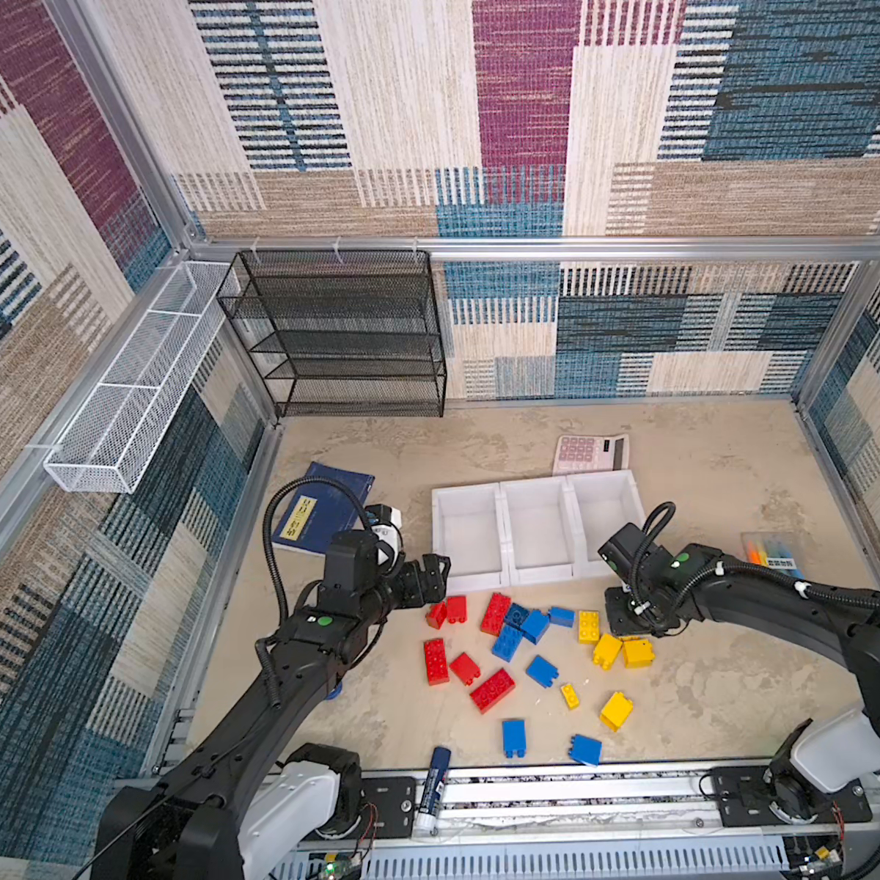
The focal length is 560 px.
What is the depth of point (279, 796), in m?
0.568
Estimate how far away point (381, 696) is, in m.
0.851
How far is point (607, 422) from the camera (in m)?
1.192
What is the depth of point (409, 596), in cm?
75.9
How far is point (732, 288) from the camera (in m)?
1.065
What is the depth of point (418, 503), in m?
1.066
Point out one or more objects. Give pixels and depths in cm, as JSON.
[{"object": "red lego low brick", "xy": [499, 683], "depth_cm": 83.9}, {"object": "blue lego", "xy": [583, 749], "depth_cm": 79.4}, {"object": "pink calculator", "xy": [575, 452], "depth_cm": 112.0}, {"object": "blue lego centre brick", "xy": [543, 672], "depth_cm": 86.2}, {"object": "black mesh shelf rack", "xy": [334, 333], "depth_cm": 112.0}, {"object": "blue glue stick", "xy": [441, 757], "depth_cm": 78.2}]
